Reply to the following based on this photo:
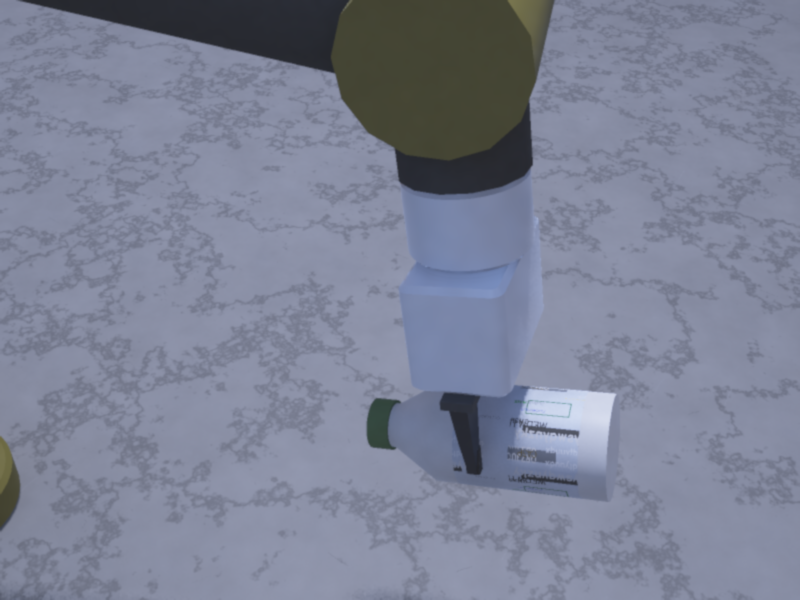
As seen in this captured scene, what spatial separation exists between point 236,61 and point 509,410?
95.1 centimetres

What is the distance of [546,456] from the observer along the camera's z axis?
1.628 feet

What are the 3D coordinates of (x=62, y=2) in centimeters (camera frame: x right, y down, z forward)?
(-15.1, -13.3, 41.4)

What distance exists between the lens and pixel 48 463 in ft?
2.46

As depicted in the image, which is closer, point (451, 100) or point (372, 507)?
point (451, 100)

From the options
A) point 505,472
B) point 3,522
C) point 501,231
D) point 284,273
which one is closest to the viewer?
point 501,231

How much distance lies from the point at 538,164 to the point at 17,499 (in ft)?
2.30

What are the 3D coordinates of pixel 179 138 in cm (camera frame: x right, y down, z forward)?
(-27.3, -20.0, 115.0)

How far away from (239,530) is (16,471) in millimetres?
182

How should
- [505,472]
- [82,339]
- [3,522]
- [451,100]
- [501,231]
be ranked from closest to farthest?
[451,100] → [501,231] → [505,472] → [3,522] → [82,339]

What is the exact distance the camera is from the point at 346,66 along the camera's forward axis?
0.40 meters

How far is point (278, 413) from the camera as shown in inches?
31.47

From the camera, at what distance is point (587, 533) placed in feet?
2.34

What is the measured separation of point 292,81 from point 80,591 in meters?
0.80

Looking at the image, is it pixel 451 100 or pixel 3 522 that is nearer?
pixel 451 100

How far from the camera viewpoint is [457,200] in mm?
433

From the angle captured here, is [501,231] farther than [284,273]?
No

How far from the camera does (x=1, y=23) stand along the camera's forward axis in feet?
4.57

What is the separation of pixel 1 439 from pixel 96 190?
0.41m

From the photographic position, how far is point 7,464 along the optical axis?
2.309ft

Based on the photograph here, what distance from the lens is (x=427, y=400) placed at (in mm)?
530

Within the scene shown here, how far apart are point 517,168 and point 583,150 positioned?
29.81 inches

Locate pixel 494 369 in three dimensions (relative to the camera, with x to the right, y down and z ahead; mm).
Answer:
(46, 34, 455)
